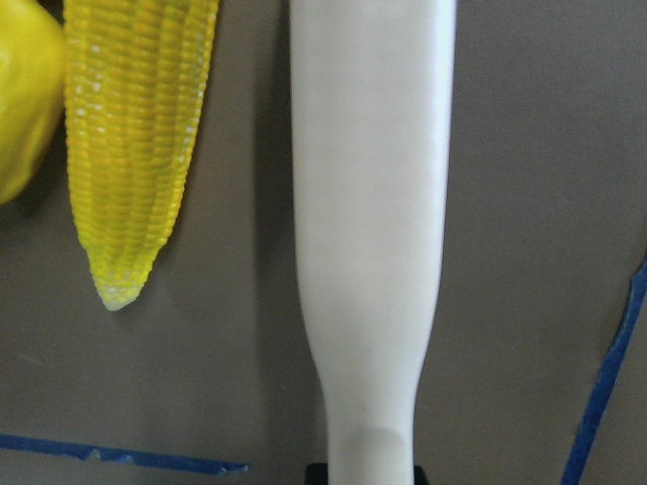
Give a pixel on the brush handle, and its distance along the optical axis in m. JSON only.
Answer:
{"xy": [372, 201], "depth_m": 0.116}

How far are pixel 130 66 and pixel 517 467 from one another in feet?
0.898

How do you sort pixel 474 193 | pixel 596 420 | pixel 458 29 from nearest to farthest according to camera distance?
pixel 458 29 < pixel 474 193 < pixel 596 420

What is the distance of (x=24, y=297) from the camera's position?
0.788 feet

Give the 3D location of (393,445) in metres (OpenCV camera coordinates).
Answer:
(0.019, 0.055, 0.127)

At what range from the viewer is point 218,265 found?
23.0cm

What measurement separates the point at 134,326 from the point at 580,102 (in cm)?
23.6

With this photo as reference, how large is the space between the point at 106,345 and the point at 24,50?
0.148m

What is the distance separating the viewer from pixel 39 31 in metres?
0.169

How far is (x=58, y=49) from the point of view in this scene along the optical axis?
6.83 inches

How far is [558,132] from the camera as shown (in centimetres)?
20.3

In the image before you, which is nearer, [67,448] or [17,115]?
[17,115]

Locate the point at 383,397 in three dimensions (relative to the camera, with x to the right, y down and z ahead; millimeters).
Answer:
(16, 42, 124)

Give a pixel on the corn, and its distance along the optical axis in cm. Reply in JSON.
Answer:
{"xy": [137, 131], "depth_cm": 17.4}

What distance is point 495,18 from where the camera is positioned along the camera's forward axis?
191mm

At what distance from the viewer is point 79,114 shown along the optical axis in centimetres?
17.4

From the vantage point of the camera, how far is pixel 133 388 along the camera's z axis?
255 millimetres

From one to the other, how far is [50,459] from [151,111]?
224 mm

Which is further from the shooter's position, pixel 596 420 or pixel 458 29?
pixel 596 420
